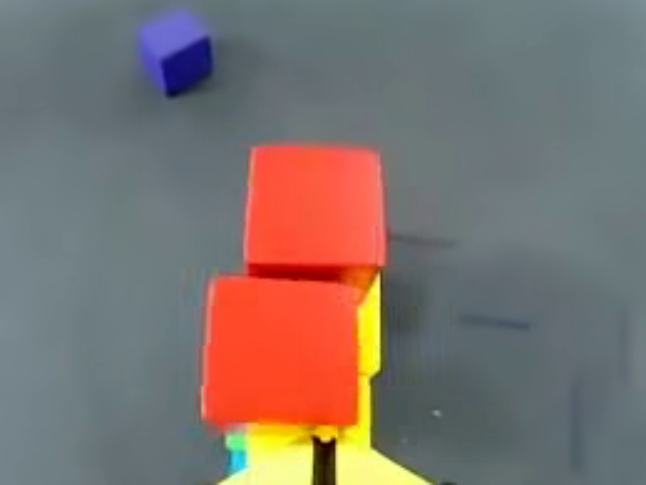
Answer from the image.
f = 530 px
The red cube @ <282, 359> is approximately 1.2 inches in width.
The camera's distance to the red cube @ <282, 359> comes out to 3.9 inches.
